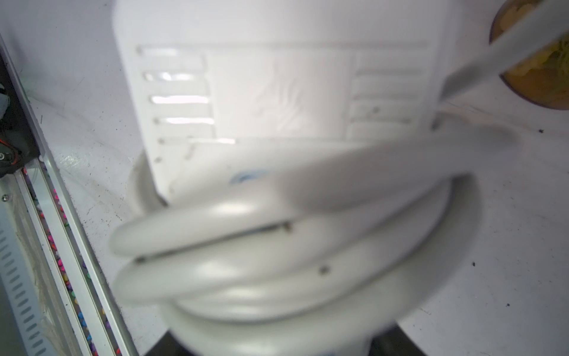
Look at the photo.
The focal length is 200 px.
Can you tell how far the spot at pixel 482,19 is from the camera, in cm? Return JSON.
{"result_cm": 23.3}
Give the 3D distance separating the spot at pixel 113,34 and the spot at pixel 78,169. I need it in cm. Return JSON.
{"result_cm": 19.1}
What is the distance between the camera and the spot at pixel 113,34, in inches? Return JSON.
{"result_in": 11.6}
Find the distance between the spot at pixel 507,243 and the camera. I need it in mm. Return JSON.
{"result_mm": 214}
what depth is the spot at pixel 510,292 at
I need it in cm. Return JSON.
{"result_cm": 21.0}
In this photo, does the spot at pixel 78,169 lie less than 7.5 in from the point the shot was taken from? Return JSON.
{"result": false}
